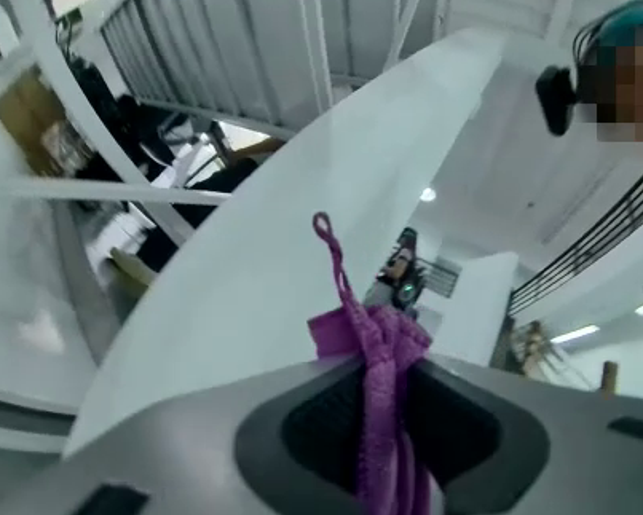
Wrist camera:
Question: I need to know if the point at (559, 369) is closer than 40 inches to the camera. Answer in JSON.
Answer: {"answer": false}

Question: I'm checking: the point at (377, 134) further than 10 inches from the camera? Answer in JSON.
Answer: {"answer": true}

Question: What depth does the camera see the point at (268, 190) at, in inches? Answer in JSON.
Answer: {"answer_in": 14.7}

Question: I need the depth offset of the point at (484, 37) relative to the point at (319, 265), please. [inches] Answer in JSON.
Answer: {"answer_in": 16.2}

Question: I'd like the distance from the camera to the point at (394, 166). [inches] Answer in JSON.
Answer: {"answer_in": 14.0}

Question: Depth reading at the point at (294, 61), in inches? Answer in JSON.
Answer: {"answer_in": 18.4}

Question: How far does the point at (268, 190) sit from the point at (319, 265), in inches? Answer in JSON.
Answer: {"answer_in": 6.2}

